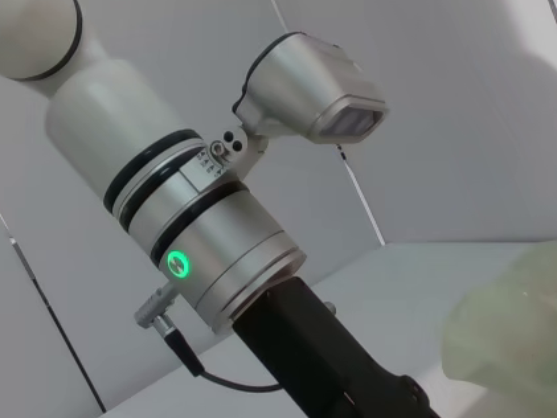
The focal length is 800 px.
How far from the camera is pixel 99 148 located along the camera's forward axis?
14.60 inches

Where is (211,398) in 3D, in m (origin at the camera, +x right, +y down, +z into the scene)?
(-0.066, 0.187, 0.791)

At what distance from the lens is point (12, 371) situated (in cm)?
90.1

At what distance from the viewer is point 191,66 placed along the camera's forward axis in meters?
0.963

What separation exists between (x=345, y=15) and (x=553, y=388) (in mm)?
563

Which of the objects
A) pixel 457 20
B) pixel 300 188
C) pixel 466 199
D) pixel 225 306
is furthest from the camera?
pixel 300 188

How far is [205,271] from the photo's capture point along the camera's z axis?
1.182ft

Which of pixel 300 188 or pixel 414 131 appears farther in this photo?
pixel 300 188

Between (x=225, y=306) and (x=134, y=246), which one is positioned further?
(x=134, y=246)

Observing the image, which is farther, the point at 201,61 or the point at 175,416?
the point at 201,61

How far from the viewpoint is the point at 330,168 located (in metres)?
1.035

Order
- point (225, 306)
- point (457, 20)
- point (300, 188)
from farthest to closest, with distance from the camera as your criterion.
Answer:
1. point (300, 188)
2. point (457, 20)
3. point (225, 306)

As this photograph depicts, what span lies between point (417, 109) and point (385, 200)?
0.559 feet

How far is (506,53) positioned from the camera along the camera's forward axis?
71.6cm

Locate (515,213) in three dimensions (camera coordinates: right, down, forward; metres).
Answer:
(0.238, 0.005, 0.806)

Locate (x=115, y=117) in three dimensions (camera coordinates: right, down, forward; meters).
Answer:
(-0.075, -0.043, 0.372)

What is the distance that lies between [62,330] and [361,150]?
0.415 m

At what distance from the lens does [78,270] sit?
3.043ft

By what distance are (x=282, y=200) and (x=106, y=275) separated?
9.29 inches

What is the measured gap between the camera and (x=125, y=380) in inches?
37.36

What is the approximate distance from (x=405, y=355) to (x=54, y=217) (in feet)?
1.466

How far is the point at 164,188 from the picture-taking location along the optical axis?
1.194 ft

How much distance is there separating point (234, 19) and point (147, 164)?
650 millimetres
